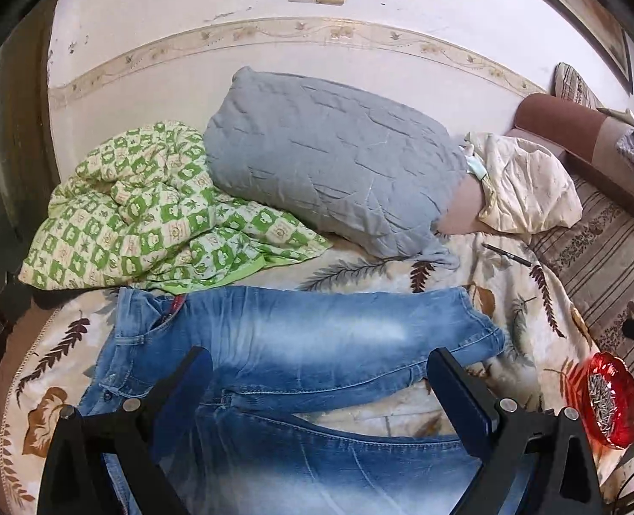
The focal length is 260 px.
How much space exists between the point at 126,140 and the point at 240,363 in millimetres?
600

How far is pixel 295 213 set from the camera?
51.1cm

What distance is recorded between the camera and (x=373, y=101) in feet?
1.698

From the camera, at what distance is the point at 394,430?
24.3 centimetres

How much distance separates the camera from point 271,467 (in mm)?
184

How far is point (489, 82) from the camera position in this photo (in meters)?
0.669

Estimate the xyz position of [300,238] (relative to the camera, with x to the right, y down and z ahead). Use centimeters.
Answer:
(-3.1, -3.8, 51.4)

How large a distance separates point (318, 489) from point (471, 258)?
563 mm

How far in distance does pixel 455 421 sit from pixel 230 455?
0.219 metres

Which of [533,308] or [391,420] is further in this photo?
[533,308]

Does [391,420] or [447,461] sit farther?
[391,420]

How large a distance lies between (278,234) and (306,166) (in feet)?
0.464

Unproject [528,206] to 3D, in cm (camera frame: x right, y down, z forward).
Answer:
(60.7, -15.9, 56.6)

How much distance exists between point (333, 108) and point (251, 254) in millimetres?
358

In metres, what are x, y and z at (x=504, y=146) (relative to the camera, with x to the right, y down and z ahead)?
(0.569, -0.351, 0.602)

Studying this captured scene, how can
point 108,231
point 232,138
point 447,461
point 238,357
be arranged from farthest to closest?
point 232,138
point 108,231
point 238,357
point 447,461

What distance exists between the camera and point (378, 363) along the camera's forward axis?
30.6cm

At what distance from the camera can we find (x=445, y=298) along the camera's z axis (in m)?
0.400

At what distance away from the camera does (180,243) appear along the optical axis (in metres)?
0.411

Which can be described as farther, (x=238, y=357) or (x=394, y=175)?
(x=394, y=175)

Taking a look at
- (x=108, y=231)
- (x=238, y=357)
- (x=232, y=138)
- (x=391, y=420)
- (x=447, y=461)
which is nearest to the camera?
(x=447, y=461)

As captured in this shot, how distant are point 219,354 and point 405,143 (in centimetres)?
51.9

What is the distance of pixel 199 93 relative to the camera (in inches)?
26.14
